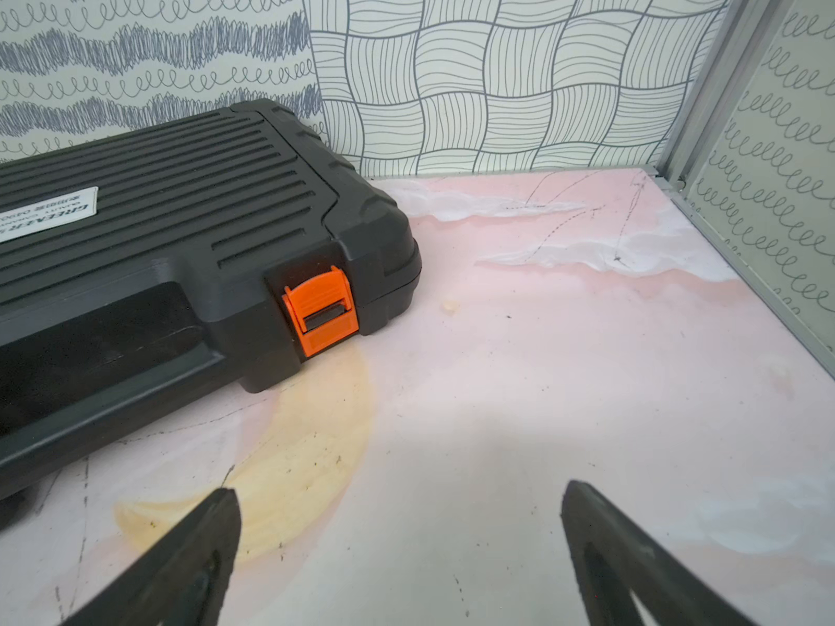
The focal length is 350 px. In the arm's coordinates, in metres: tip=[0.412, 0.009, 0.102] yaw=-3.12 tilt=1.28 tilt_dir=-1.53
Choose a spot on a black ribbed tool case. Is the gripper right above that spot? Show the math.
Black ribbed tool case: pixel (240, 255)
Going straight down, the gripper lands at: (409, 582)
Offset right in the image ≈ -0.086 m
Offset up in the image ≈ 0.119 m
Image right, in the arm's axes = (cos(yaw), sin(yaw)) = (cos(-3.12), sin(-3.12)) = (-1.000, -0.022)
Image up, in the arm's axes = (-sin(yaw), cos(yaw)) = (0.022, -1.000)
Move = offset right × image right + offset up × image up = -0.086 × (-1.000, -0.022) + 0.119 × (0.022, -1.000) = (0.089, -0.117) m
Target = tip + move = (0.412, 0.009) + (0.089, -0.117) = (0.501, -0.108) m
Distance to move = √(0.089² + (-0.117)²) = 0.147 m
Lined up (within 0.02 m)? 0.147 ≥ 0.02, so no
